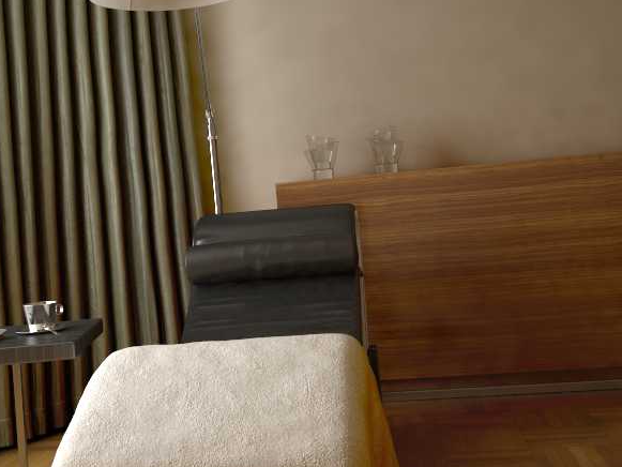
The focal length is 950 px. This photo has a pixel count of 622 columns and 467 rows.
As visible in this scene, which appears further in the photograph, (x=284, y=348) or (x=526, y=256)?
(x=526, y=256)

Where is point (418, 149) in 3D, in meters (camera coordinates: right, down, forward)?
(0.48, -0.38, 4.26)

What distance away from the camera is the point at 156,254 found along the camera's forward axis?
399 cm

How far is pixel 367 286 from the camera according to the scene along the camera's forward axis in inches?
152

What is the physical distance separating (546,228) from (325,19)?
1.35 m

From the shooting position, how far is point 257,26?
4287mm

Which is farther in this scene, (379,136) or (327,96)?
(327,96)

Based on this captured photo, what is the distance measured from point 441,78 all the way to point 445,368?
127 centimetres

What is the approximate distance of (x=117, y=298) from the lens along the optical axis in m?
3.90

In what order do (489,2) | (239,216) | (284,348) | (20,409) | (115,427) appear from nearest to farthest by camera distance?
(115,427)
(284,348)
(20,409)
(239,216)
(489,2)

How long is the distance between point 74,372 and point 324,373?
6.73ft

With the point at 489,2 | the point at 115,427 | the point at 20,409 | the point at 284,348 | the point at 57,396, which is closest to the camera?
the point at 115,427

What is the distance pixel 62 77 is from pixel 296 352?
2.08 m

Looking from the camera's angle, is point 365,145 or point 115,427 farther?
point 365,145

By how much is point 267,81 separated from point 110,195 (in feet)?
3.04

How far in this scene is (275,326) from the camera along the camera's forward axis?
3005 millimetres

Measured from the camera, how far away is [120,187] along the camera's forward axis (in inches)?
156

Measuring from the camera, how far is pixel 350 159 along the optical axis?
4284mm

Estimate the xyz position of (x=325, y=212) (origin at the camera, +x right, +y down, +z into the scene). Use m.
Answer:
(0.05, -0.07, 3.31)

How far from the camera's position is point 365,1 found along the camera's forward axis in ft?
13.9

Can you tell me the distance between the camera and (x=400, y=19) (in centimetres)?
424

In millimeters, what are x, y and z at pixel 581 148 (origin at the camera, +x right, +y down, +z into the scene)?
(1170, -375, 4203)

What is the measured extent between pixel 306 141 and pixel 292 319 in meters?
1.18
